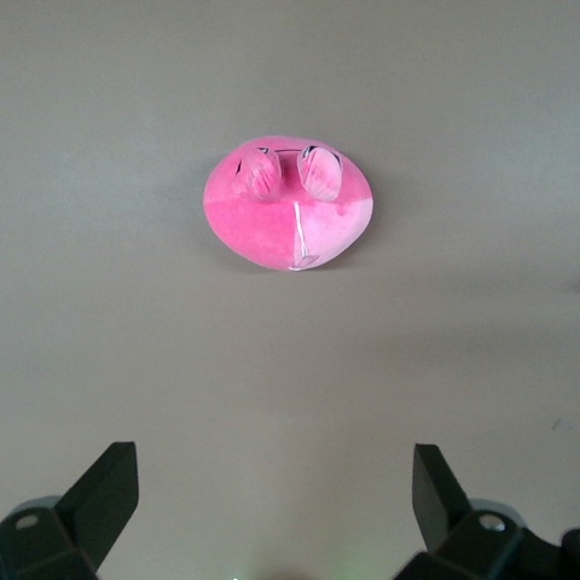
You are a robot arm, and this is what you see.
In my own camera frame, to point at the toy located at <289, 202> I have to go up.
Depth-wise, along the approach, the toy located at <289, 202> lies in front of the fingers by 32 cm.
